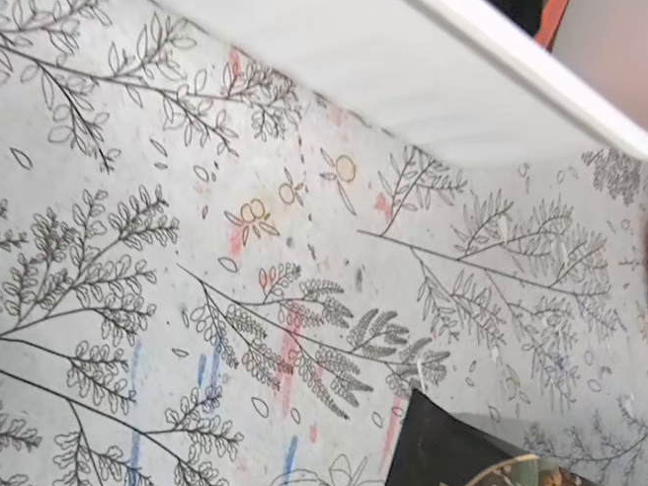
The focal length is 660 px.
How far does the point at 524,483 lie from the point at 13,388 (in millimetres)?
171

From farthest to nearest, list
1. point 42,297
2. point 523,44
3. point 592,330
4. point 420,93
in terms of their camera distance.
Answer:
1. point 592,330
2. point 420,93
3. point 523,44
4. point 42,297

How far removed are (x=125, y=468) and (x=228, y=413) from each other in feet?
0.108

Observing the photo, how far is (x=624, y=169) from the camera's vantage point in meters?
0.369

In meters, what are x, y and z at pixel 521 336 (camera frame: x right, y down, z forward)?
(0.071, 0.034, 0.280)

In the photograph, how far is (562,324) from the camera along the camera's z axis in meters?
0.305

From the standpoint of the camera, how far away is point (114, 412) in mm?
147

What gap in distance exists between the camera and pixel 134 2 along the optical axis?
16.6 cm

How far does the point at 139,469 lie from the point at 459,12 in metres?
0.115

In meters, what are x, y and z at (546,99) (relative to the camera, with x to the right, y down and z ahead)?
(0.052, -0.033, 0.186)

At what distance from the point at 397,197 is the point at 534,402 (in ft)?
0.333

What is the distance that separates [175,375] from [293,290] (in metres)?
0.047

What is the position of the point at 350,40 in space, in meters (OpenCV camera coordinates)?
(0.004, -0.044, 0.165)

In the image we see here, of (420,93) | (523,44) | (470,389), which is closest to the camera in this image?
(523,44)

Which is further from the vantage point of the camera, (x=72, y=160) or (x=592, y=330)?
(x=592, y=330)

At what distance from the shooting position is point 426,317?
0.238 m

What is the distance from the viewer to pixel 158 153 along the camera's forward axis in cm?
16.6

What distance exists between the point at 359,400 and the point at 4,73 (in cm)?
13.3

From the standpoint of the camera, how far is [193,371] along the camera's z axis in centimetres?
16.5

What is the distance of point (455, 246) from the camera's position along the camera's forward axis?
0.256 metres

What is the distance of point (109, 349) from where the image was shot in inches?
5.82

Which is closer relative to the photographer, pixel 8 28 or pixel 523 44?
pixel 8 28

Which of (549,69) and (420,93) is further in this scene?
(420,93)
